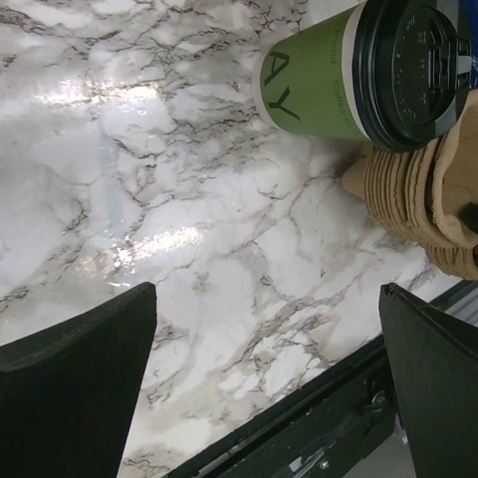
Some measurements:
Query: From the tips of the fingers, how far forward along the approach axis is the black lid @ [413, 52]?
Result: Looking down the gripper's axis, the fingertips are behind the black lid @ [413, 52] by 12.3cm.
Query: How big is the sideways gap from the hand to the black lid @ [413, 52], and which way?
Result: To line the gripper up with the black lid @ [413, 52], it needs to move 7.3cm right.
